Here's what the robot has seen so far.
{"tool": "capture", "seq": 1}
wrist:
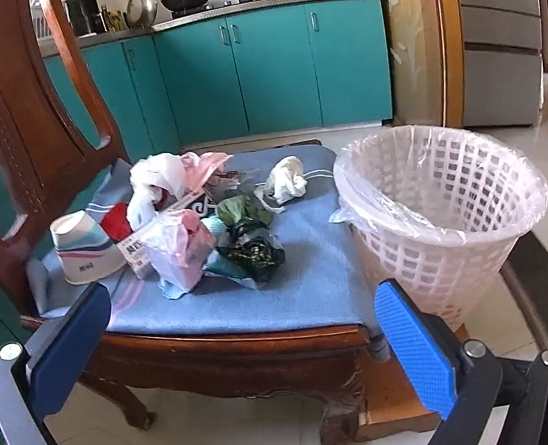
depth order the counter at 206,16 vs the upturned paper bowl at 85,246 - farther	counter
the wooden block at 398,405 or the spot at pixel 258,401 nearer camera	wooden block at 398,405
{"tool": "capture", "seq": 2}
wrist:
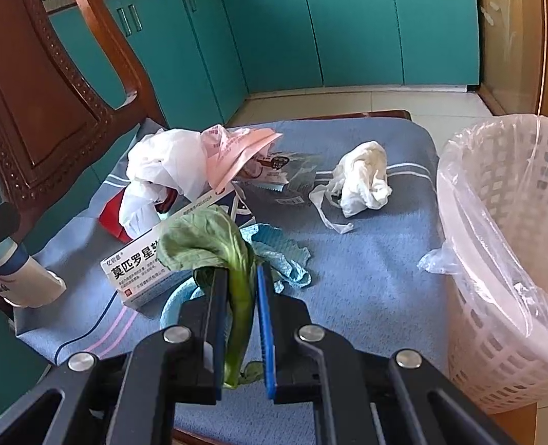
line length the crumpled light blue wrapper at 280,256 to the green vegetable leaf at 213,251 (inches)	4.6
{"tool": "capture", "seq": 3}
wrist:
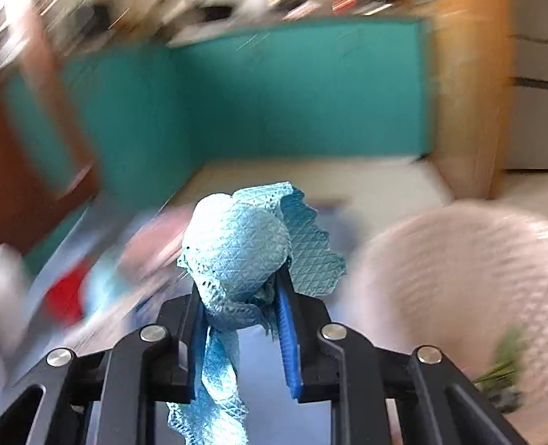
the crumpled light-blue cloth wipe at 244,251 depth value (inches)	3.9
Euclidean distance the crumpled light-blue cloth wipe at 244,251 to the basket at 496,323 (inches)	16.1
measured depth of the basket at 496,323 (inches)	13.1
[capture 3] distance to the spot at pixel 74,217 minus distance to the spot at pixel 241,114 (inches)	-44.2
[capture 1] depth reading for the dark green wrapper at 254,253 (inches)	11.8
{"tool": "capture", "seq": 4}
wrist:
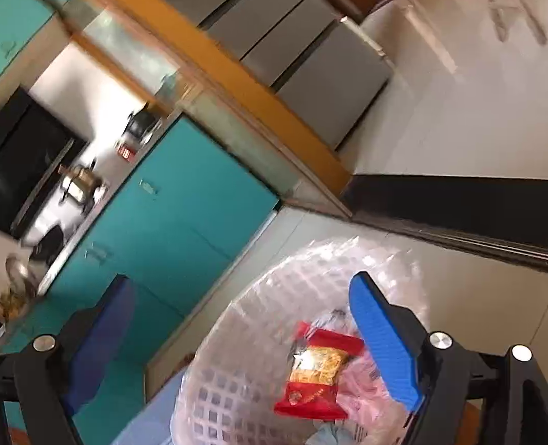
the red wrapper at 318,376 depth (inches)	10.7
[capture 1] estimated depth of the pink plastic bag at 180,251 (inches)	11.1
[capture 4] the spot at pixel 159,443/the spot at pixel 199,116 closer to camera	spot at pixel 159,443
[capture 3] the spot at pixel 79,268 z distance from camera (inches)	13.1
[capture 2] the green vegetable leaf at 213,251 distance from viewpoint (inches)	5.1
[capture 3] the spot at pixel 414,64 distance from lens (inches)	50.9
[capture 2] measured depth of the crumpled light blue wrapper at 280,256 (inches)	9.6
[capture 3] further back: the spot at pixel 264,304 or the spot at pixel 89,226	spot at pixel 89,226
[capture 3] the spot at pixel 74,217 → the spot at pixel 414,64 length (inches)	60.1
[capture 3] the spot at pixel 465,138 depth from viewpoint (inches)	42.5
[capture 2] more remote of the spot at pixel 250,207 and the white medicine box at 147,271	spot at pixel 250,207
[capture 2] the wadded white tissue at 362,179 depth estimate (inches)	9.9
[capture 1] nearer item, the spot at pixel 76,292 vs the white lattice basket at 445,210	spot at pixel 76,292
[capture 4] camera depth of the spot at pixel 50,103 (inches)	64.2
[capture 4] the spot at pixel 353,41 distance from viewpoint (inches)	63.1
